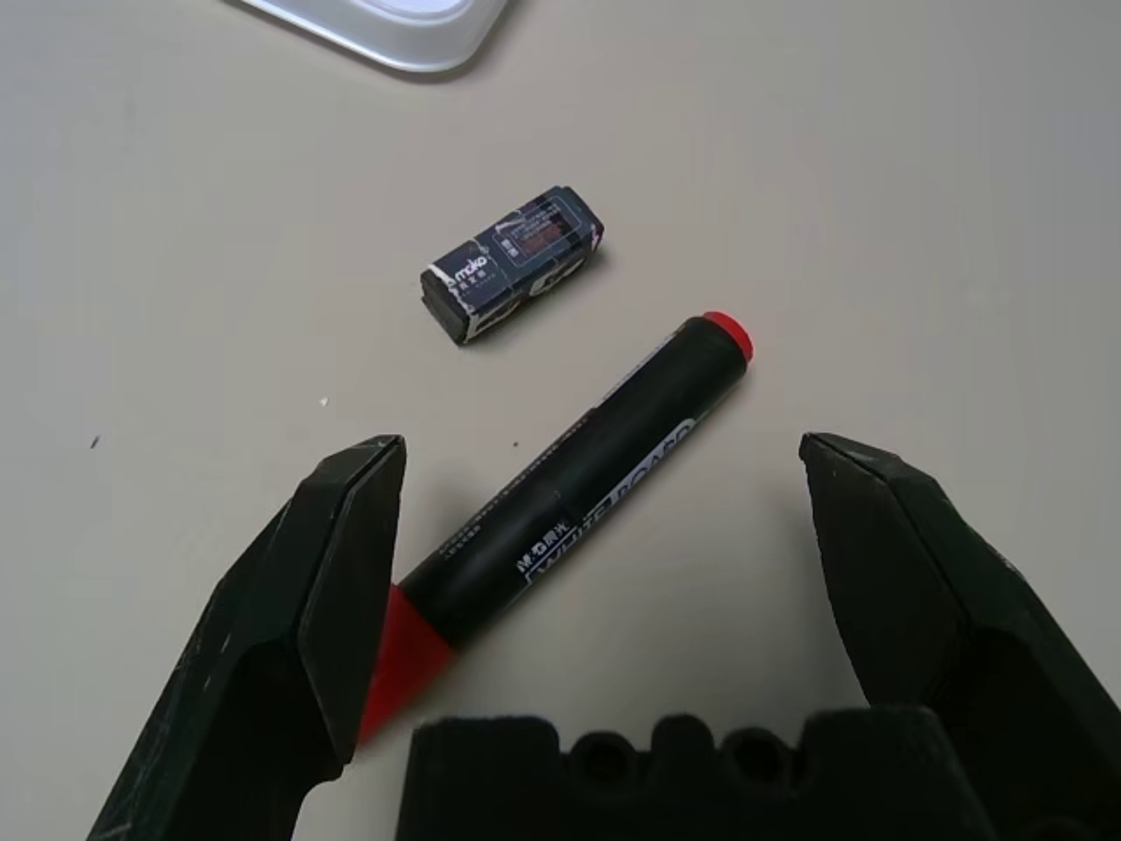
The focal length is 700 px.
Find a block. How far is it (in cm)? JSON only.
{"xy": [510, 263], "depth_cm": 15.6}
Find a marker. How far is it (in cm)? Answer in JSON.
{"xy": [577, 466], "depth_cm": 14.3}
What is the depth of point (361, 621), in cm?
9.7
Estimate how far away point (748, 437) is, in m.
0.162
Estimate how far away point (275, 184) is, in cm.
16.4
